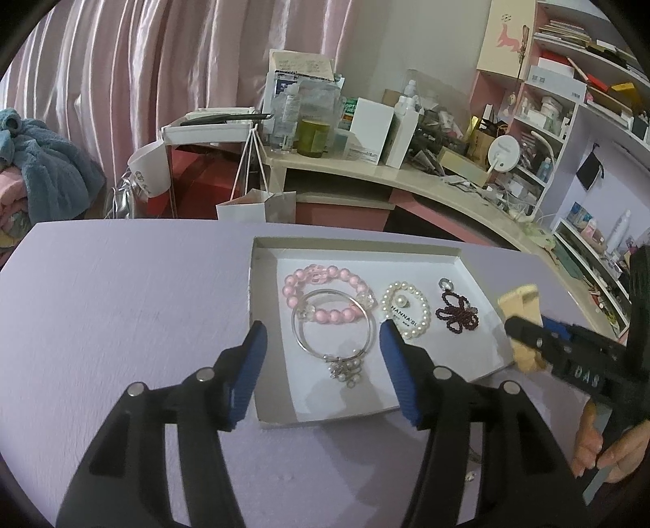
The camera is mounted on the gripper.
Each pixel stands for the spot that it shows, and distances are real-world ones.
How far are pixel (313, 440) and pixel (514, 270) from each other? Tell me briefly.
About 0.469 metres apart.

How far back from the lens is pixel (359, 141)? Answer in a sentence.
It's about 0.651 metres away.

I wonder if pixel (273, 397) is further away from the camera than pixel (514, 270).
No

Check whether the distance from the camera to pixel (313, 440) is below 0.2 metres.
Yes

